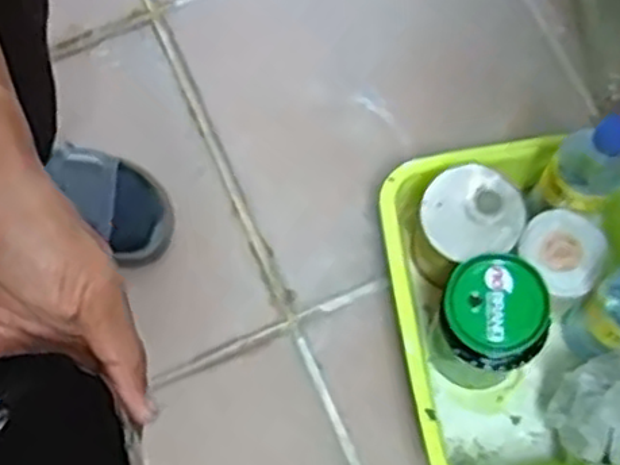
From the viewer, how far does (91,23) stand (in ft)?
3.31

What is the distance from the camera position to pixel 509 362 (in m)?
0.75

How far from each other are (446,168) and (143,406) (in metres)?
0.52

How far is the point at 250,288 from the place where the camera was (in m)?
0.89

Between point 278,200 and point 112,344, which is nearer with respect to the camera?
point 112,344

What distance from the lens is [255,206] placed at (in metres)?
0.93

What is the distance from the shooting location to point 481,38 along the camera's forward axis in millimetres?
960

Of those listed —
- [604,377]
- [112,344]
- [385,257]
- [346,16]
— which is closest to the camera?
[112,344]

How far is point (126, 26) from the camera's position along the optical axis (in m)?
1.00

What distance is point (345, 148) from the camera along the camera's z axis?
0.93 m

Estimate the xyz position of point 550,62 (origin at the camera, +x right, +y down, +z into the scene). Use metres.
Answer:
(0.271, -0.191, 0.952)

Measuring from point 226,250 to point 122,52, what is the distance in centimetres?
26.9

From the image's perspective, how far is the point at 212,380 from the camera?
88.1cm

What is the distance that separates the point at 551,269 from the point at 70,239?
555 millimetres

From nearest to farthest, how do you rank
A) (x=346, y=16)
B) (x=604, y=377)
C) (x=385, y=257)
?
(x=604, y=377) < (x=385, y=257) < (x=346, y=16)

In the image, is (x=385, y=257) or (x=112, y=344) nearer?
(x=112, y=344)

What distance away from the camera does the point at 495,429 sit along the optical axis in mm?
834

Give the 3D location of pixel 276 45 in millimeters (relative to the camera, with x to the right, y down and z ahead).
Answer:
(-38, -211, 972)

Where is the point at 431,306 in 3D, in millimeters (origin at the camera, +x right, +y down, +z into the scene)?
(126, 76, 874)

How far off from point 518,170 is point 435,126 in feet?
0.41

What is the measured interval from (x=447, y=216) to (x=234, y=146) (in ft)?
0.92

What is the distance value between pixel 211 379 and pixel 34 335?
1.712 ft

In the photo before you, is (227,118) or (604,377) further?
(227,118)
